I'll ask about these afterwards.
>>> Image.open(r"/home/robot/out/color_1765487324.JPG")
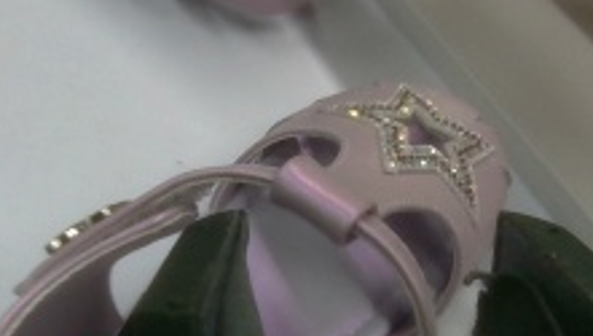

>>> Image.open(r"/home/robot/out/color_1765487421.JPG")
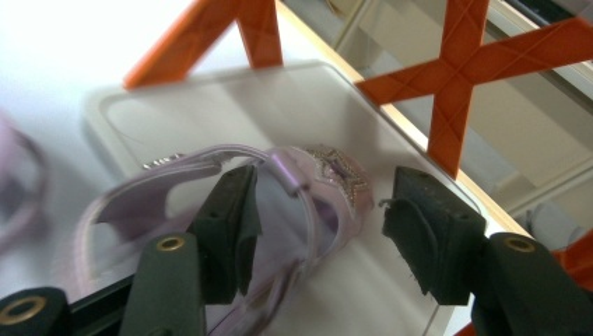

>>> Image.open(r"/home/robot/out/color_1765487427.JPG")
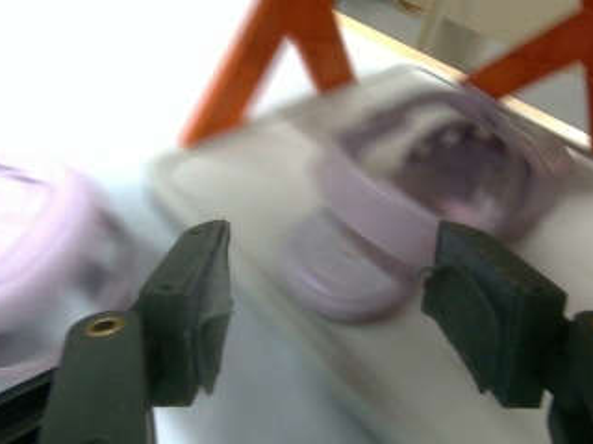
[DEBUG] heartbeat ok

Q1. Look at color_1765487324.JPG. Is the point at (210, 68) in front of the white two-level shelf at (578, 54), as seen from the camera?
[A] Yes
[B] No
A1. A

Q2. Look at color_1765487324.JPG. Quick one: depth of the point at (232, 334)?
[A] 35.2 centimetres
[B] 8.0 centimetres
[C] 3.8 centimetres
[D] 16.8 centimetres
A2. B

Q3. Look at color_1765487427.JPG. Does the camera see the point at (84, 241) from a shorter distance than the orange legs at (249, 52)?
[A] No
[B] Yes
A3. B

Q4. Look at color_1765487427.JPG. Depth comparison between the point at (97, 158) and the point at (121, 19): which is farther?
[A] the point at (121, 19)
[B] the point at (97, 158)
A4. A

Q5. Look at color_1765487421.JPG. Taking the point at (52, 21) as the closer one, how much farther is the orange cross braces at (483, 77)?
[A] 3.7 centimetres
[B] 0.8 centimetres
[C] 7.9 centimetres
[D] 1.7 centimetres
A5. A

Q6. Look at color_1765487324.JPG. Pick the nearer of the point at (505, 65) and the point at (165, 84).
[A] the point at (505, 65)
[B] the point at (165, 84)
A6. B

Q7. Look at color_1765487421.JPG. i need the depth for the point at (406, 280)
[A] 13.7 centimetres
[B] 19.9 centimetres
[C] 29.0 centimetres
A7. B

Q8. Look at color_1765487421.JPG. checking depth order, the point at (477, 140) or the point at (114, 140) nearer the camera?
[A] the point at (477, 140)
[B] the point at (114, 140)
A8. B

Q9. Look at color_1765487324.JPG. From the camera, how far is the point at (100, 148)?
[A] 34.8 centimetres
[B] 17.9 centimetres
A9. B

